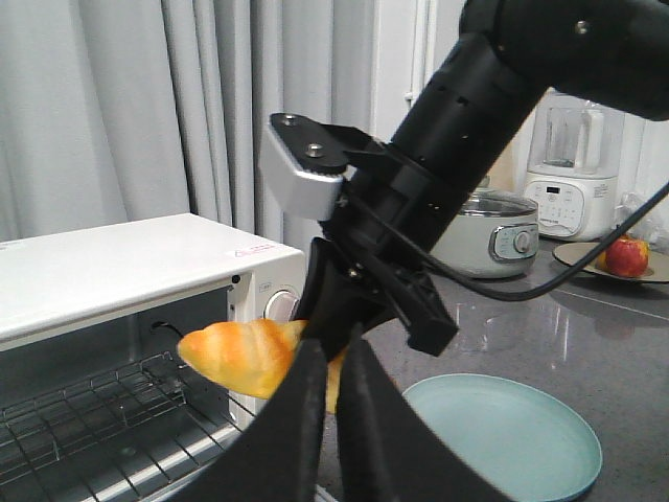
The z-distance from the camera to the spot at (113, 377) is 55.9 cm.
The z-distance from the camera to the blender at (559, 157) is 137.2 cm.
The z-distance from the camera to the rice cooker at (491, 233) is 95.4 cm.
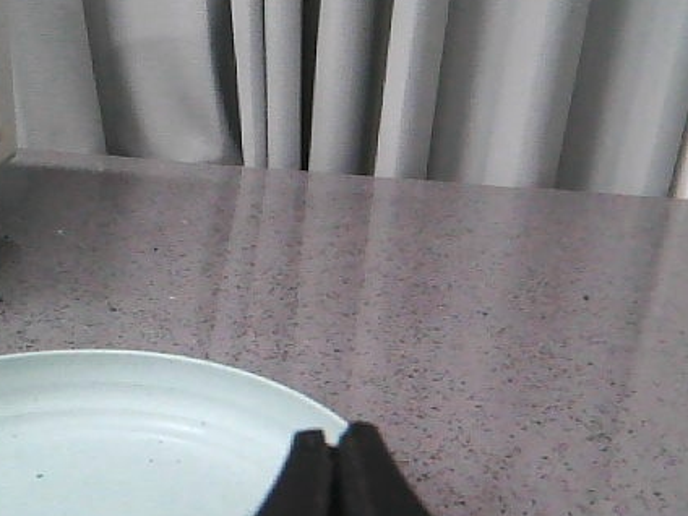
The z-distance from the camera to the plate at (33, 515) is 23.8 cm.
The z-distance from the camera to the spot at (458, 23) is 67.1 cm.
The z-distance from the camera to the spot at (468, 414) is 32.6 cm.
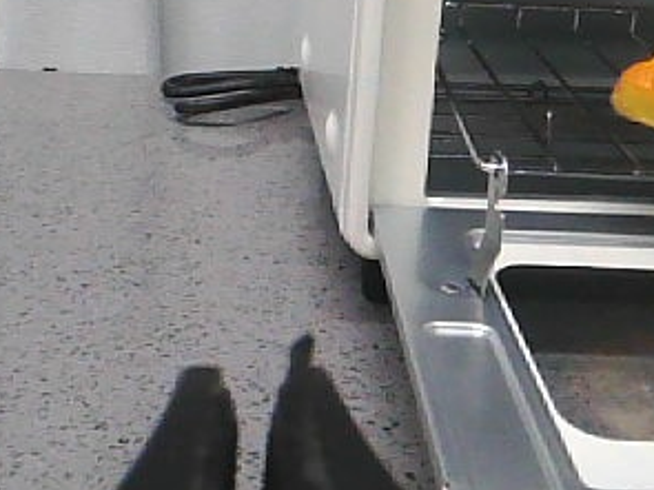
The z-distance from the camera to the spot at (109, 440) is 31.1 cm.
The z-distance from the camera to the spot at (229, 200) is 48.4 cm.
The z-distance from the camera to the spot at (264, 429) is 32.3 cm.
